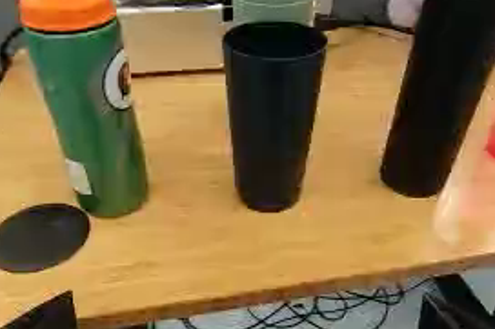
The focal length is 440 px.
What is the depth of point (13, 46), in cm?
81.1
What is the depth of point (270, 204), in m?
0.444
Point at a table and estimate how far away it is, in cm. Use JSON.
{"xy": [179, 262], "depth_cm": 40.1}
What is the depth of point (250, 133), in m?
0.392
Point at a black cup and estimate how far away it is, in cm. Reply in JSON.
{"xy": [272, 122], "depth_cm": 37.5}
